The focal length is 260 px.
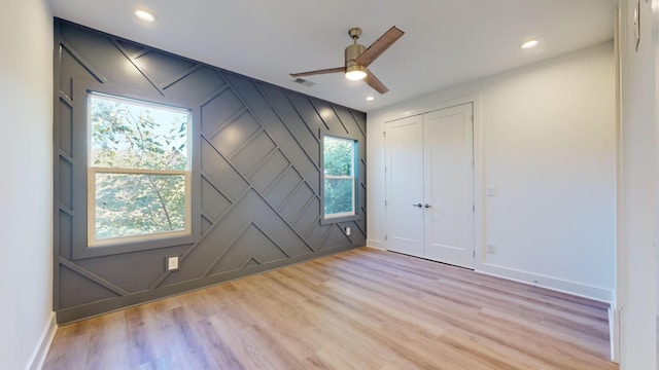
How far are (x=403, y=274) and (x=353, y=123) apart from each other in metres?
2.83

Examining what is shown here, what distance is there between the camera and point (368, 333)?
216cm

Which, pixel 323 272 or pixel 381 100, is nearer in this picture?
pixel 323 272

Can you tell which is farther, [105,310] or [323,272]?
[323,272]

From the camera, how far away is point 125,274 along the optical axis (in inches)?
103

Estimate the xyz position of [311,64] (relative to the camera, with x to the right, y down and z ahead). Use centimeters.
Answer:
(-21, -143, 313)

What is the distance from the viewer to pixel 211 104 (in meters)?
3.21

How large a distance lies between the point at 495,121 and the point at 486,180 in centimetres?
79

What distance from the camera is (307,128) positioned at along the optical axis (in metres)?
4.25

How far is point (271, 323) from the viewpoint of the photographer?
2.32m

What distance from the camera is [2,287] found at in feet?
4.26

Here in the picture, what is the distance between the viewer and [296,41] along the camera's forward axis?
8.72 feet

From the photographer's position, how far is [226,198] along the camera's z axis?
10.8ft

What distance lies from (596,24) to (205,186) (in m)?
4.23

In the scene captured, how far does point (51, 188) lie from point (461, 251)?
4650 mm

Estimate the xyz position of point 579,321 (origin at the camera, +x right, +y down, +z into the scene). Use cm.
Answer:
(220, 120, 232)

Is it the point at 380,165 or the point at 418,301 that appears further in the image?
the point at 380,165

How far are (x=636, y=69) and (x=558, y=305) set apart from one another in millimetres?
2551

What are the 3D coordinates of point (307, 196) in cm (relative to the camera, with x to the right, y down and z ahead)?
(-35, 19, 423)

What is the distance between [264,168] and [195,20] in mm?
1848

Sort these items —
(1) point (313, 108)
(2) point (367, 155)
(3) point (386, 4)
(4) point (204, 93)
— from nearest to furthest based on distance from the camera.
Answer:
(3) point (386, 4) < (4) point (204, 93) < (1) point (313, 108) < (2) point (367, 155)

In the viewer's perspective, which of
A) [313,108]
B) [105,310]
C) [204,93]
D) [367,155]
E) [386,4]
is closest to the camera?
[386,4]

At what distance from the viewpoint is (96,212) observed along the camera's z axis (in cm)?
251
